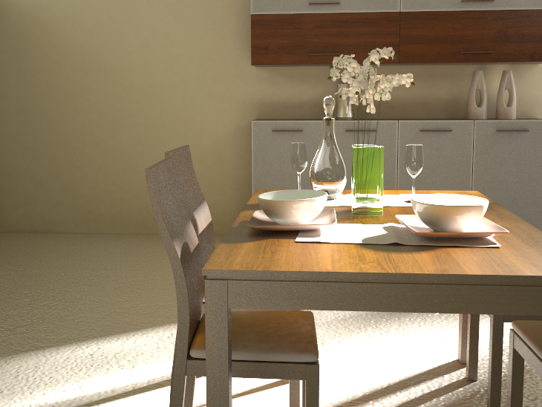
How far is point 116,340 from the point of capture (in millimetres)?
3345

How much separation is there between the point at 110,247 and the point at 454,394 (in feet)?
10.9

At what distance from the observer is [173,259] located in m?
1.94

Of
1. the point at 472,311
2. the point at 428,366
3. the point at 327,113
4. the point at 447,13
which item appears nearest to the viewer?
the point at 472,311

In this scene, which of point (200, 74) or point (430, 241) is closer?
point (430, 241)

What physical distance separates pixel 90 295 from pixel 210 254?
1624 millimetres

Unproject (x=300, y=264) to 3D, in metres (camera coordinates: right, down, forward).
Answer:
(0.08, 0.16, 1.73)

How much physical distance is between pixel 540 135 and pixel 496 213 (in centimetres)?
300

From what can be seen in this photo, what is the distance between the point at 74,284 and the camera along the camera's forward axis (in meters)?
4.32

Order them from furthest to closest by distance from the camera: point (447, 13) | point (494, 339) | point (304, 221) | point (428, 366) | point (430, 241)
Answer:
point (447, 13) → point (428, 366) → point (494, 339) → point (304, 221) → point (430, 241)

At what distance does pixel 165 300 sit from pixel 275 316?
1.87 meters

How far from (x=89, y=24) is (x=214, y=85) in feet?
3.94

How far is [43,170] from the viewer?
19.0ft

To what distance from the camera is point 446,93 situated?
5428 mm

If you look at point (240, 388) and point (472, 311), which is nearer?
point (472, 311)

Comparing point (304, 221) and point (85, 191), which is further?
point (85, 191)

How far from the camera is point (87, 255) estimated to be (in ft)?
16.6

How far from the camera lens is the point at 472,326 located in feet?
9.34

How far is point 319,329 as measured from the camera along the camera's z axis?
3.50 metres

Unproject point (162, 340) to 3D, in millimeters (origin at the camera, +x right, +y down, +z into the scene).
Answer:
(-548, 688, 3345)

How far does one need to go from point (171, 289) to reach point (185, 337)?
2260mm

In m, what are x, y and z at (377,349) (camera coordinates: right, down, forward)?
(0.51, 0.70, 3.23)

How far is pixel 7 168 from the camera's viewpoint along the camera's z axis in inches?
229
